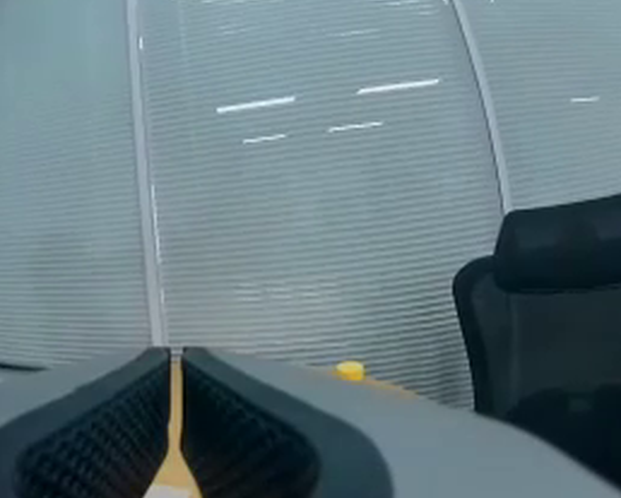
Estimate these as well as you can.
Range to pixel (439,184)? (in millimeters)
1119 mm
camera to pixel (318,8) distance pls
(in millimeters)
1028 mm
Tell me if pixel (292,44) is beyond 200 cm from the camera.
No
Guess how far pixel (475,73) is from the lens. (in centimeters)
110.8 cm
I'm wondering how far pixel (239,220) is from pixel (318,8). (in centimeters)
72.0 cm
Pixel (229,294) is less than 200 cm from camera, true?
Yes
